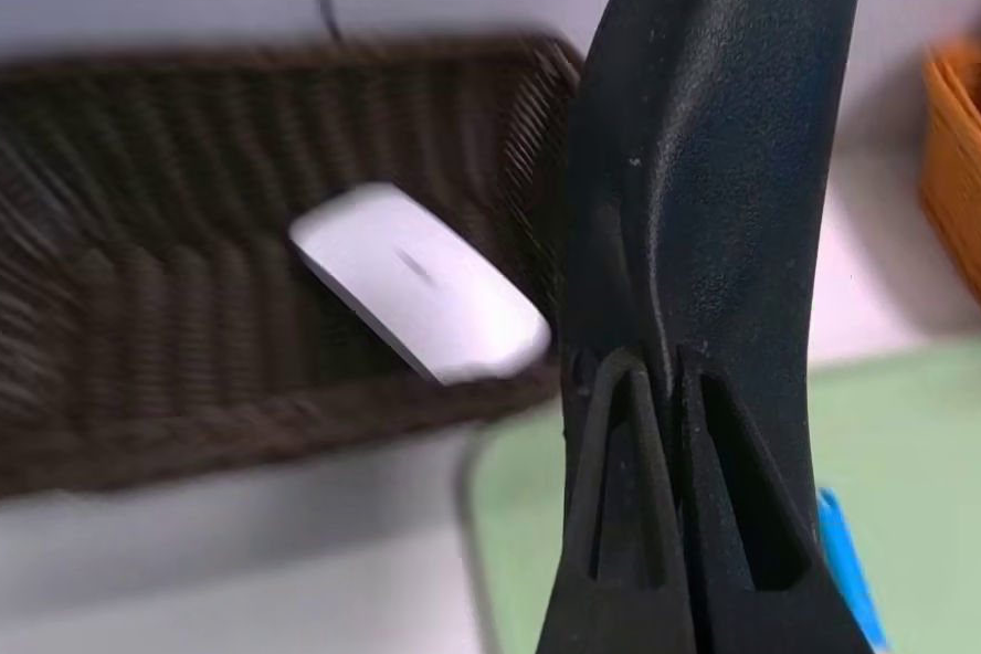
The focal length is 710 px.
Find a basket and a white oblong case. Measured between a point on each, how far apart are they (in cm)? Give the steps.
Basket: pixel (118, 270), depth ≈ 36.1 cm
White oblong case: pixel (415, 284), depth ≈ 33.2 cm
Gap across the image ≈ 16.0 cm
Depth gap = 36.1 - 33.2 = 2.9 cm
Straight-line distance = sqrt(gap across the image^2 + depth gap^2) = sqrt(16.0^2 + 2.9^2) = 16.3 cm
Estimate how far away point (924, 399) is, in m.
0.392
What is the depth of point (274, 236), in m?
0.382
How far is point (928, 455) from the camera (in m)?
0.376
